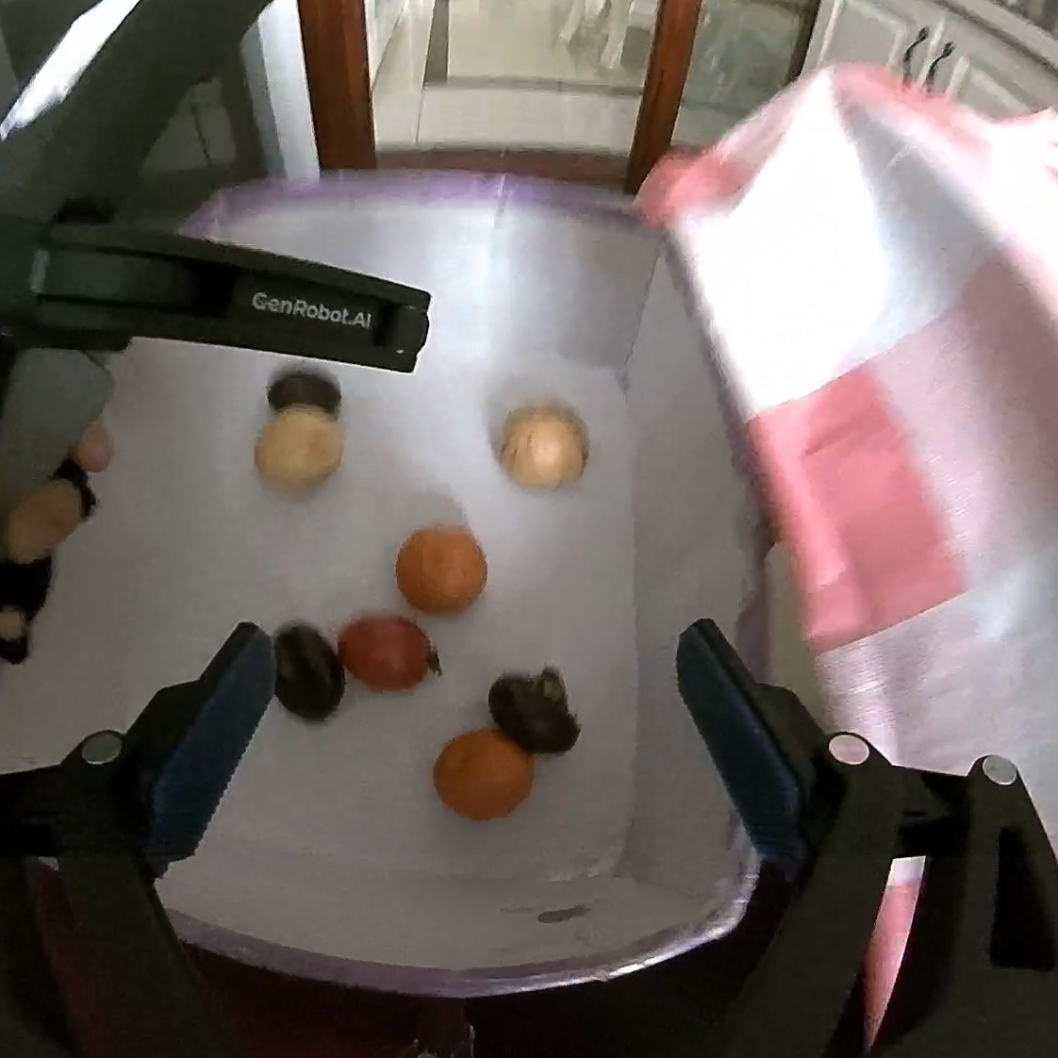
Report the depth value at the red-and-white plastic bag. Tell me briefly. The camera is 3.4 inches from the red-and-white plastic bag.
Judging by the image, how wide do you think the red fruit is? Tell me briefly. Just about 1.6 inches.
For this image, determine the depth of the red fruit. Tell me briefly. About 9.3 inches.
